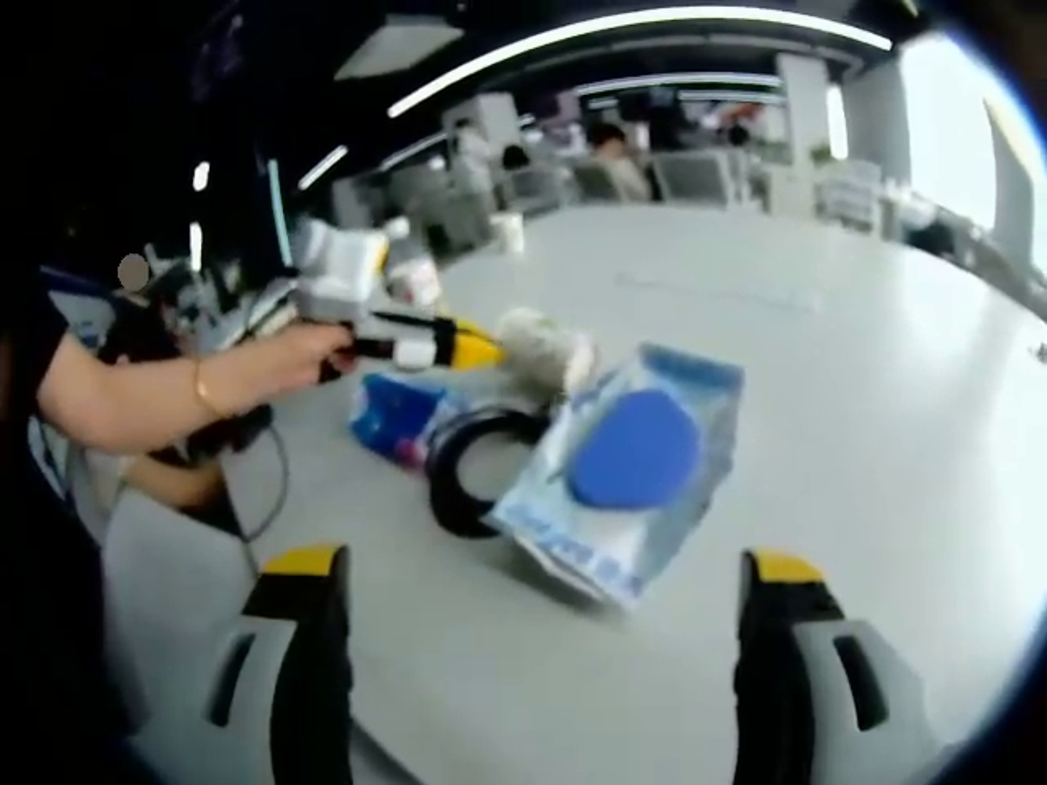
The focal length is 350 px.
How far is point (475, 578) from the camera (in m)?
0.201
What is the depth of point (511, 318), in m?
0.317
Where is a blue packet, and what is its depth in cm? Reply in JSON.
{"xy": [393, 419], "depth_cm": 33.0}
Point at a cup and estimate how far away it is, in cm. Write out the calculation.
Location: (548, 349)
Opposite edges: (498, 330), (590, 376)
Size in pixels = √((590 − 498)² + (376 − 330)²) = 103 px
True size ≈ 9.4 cm
Depth = focal length × true size ÷ size in pixels = 350 × 9.4 ÷ 103 = 31.9 cm
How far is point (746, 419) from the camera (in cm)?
24.5
